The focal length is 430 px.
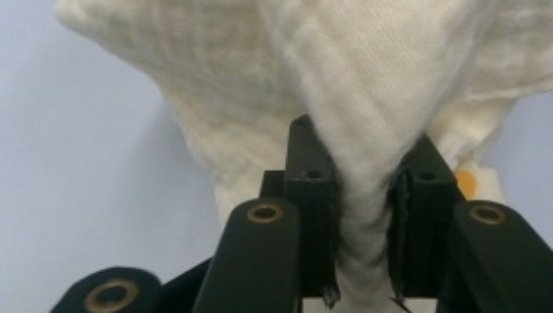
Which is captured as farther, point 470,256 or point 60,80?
point 60,80

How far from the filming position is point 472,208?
0.074m

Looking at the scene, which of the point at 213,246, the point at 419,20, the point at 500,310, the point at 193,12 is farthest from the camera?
the point at 213,246

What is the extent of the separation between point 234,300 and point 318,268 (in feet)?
0.098

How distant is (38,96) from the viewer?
0.198 meters

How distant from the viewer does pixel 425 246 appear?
3.24 inches

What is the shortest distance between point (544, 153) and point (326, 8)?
0.517ft

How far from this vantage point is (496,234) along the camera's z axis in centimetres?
6.6

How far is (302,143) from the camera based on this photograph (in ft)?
0.313

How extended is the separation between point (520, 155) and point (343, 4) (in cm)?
14.9

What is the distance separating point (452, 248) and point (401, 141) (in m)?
0.024

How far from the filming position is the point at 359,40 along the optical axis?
0.265ft

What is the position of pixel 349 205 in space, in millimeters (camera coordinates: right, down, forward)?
(16, 10, 91)

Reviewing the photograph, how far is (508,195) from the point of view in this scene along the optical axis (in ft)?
0.601

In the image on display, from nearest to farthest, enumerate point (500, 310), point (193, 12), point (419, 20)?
point (500, 310) < point (419, 20) < point (193, 12)

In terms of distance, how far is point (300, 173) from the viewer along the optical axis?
0.083m

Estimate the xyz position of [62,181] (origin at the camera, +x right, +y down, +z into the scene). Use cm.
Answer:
(-8.9, 1.0, 18.9)

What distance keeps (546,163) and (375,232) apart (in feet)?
0.461

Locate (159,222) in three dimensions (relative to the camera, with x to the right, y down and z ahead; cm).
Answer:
(-4.8, 2.8, 18.4)

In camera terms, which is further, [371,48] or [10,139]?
[10,139]

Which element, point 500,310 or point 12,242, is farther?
point 12,242

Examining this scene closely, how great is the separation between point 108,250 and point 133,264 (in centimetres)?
1.2

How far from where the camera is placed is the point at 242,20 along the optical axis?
104 millimetres
